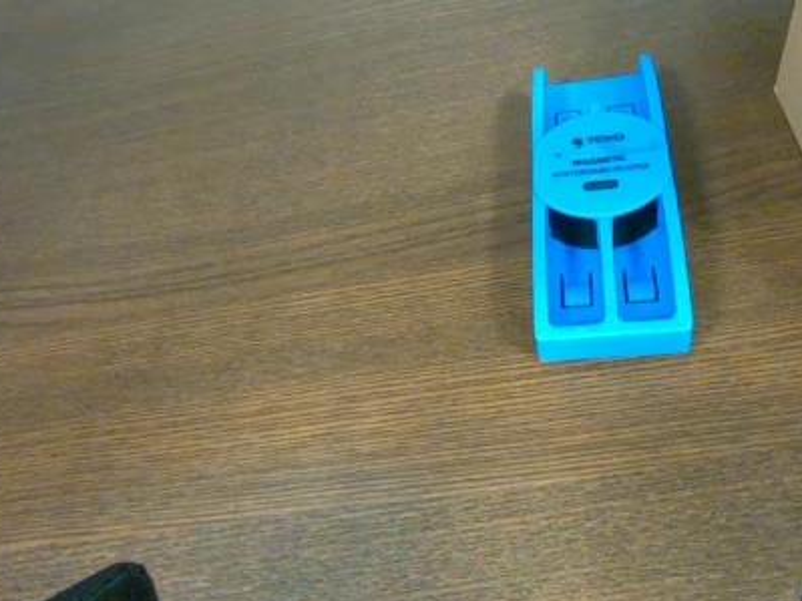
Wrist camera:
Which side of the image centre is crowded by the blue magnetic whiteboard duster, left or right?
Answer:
Right.
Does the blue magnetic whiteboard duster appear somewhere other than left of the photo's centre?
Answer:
Yes.
